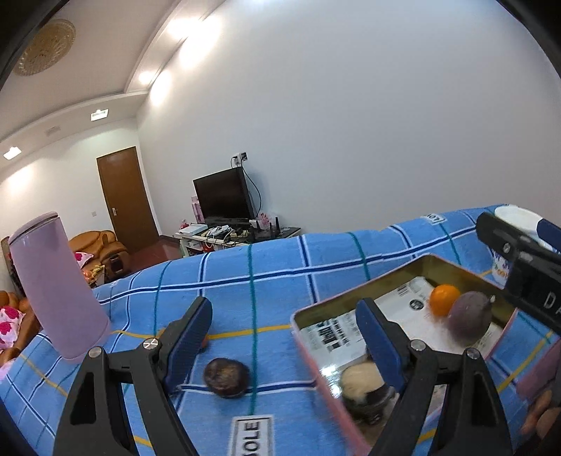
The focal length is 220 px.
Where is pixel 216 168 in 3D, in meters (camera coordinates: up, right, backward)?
(0.738, -0.662, -2.004)

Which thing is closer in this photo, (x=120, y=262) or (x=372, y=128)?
(x=372, y=128)

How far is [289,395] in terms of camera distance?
0.154 m

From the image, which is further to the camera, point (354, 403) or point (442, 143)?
point (442, 143)

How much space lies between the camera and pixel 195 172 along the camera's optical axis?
2.277 metres

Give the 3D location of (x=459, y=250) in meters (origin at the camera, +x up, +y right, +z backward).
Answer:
(-0.013, 0.271, -0.247)

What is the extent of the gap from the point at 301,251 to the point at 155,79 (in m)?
3.796

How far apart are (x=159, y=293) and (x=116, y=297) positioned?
5.03 inches

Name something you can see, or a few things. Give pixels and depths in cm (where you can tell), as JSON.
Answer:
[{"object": "cut pale-topped fruit", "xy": [361, 382], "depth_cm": 11.4}, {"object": "metal tin tray", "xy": [354, 302]}, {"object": "large purple fruit", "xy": [469, 320]}, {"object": "tall pink tumbler", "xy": [56, 291]}]

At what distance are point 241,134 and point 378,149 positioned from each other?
3.687 feet

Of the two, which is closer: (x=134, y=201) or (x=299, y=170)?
(x=299, y=170)

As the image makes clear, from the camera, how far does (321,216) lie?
145.9 cm

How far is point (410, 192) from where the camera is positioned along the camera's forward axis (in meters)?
1.004

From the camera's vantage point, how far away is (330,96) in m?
1.056

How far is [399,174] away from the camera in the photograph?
1010mm

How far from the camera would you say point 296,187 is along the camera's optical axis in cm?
149.8

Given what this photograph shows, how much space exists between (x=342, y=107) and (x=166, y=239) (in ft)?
12.904

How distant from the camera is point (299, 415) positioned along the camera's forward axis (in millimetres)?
131
